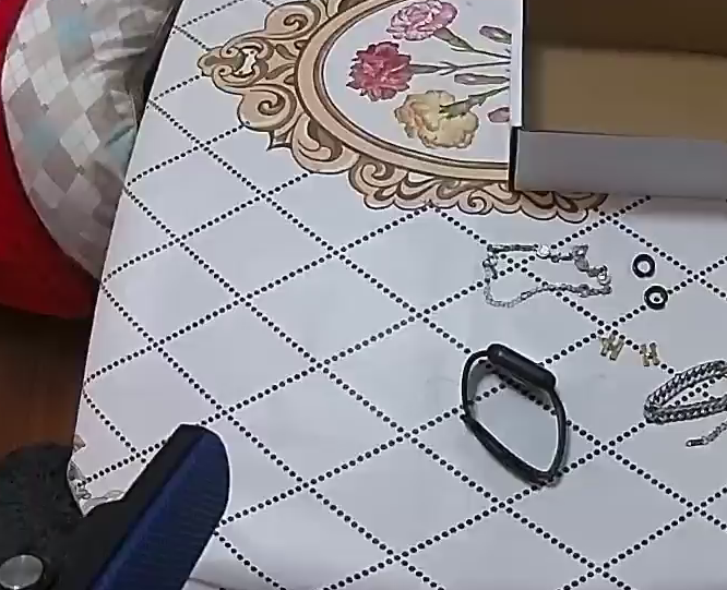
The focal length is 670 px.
(1) Estimate the distance between the camera and the surface at (347, 135). [cm] Leave out the unit.
Solution: 42.1
(2) How far off is the surface at (183, 46) from whoever took this picture? [cm] Leave out the unit.
Solution: 46.8
(3) Estimate the camera's range to the surface at (97, 117). [cm] Leave out the unit.
Solution: 47.4
(4) The surface at (237, 283) is less than 30 cm from camera, true?
Solution: No
(5) What depth does the camera see the surface at (45, 483) at? [cm] Leave out the unit.
Solution: 39.4
(6) Estimate, in the real 3D scene, the distance from the surface at (45, 483) to the surface at (183, 46). [cm] Leave out the unit.
Solution: 32.2
(7) I'd like the distance from the camera to the surface at (259, 160). [cm] Leave out the unit.
Solution: 42.7
(8) How far off is the surface at (305, 245) from whoever took this picture? [cm] Leave out the unit.
Solution: 40.2
